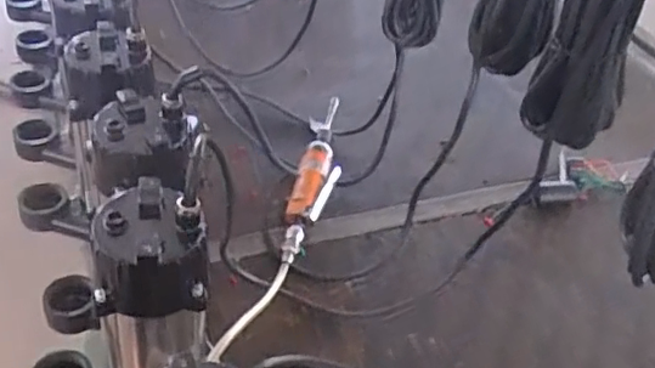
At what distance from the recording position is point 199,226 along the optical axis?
1.745 feet

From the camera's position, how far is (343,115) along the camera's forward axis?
1008 millimetres

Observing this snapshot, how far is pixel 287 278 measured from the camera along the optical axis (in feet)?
2.591

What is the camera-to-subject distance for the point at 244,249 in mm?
828

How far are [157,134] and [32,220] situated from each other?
0.932ft

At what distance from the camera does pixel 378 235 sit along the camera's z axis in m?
0.860

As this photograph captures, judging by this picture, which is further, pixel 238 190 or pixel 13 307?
pixel 13 307

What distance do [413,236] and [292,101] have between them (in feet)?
0.974

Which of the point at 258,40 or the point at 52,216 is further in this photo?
the point at 258,40

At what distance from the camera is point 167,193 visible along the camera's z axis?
0.552 metres

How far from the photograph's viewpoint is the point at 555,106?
53.2 centimetres

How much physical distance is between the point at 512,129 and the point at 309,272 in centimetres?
36.1

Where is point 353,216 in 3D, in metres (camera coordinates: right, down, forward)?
(0.033, 0.042, 0.881)

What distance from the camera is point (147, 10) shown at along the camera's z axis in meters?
1.126

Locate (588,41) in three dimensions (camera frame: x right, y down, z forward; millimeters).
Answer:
(184, -100, 485)

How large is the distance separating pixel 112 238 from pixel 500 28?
1.206 feet

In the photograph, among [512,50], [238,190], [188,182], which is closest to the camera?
[188,182]

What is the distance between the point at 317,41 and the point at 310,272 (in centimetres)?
55.3

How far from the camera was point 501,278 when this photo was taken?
2.766 ft

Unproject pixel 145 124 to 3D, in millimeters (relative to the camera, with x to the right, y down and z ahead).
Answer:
(-165, -54, 617)

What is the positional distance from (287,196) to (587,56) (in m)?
0.443

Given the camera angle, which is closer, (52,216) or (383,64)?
(52,216)

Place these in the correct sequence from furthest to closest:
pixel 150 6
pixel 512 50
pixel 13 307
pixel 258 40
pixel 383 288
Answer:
pixel 13 307, pixel 258 40, pixel 150 6, pixel 383 288, pixel 512 50
